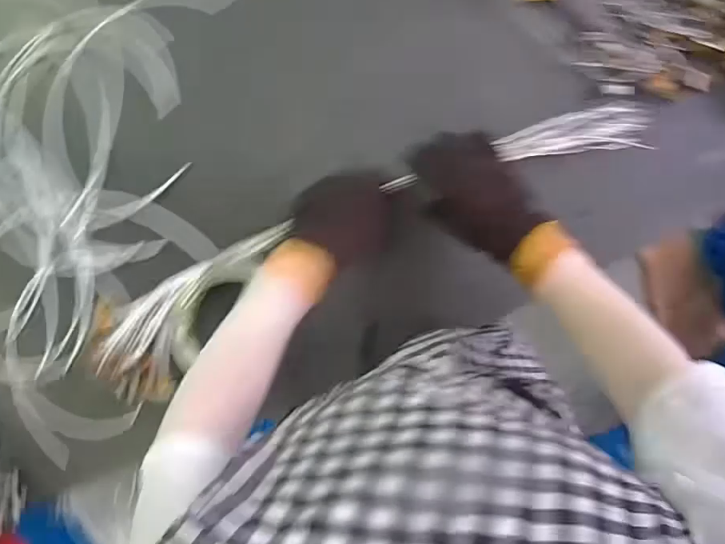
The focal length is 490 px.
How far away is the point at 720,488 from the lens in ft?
0.682

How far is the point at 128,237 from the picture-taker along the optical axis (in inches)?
22.45

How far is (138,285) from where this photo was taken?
754mm

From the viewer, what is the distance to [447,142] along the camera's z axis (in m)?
0.534

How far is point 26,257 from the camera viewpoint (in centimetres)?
54.9

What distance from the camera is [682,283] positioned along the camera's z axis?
1.365 metres

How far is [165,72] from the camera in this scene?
520mm

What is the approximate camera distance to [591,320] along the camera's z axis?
384 mm

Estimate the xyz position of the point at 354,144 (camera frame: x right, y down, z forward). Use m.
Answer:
(-0.010, -0.151, 0.568)

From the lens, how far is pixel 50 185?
20.86 inches

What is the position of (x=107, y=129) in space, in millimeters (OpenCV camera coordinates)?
(-311, -178, 526)
